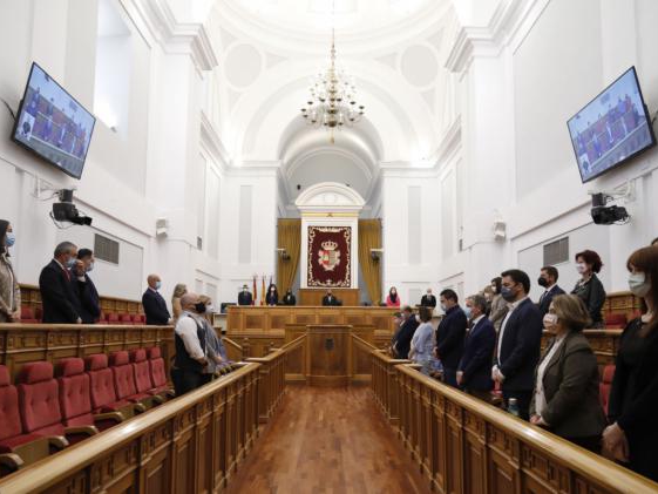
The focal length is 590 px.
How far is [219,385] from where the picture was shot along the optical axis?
11.2 feet

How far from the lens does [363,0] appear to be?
17.3 metres

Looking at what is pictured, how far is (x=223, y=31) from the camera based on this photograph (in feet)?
53.0

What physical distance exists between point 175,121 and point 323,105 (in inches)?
182

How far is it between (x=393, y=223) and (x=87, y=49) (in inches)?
448

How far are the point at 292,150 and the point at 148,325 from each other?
1700 centimetres

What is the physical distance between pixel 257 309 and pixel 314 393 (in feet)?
11.9

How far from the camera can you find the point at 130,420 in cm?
219

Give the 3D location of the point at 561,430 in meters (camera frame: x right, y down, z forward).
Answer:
(0.95, 0.75, 2.46)

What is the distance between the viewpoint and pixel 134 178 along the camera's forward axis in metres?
9.63

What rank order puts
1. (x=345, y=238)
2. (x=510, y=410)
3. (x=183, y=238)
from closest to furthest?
1. (x=510, y=410)
2. (x=183, y=238)
3. (x=345, y=238)

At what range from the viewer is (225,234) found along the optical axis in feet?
57.5

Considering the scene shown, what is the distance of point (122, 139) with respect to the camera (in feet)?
30.1

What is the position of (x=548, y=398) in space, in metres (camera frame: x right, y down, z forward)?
(0.94, 0.65, 2.57)

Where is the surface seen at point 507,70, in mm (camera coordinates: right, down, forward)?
(3197, -3158, 10707)

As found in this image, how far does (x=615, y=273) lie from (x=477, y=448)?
4799 mm

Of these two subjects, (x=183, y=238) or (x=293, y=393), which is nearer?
(x=293, y=393)

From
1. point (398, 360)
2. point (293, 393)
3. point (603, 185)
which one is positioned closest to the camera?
point (398, 360)

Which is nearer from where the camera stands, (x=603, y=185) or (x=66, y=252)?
(x=66, y=252)

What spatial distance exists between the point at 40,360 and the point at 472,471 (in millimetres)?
2631

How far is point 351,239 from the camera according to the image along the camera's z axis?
19.0 meters

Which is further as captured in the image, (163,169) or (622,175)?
(163,169)

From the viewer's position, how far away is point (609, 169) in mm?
6534
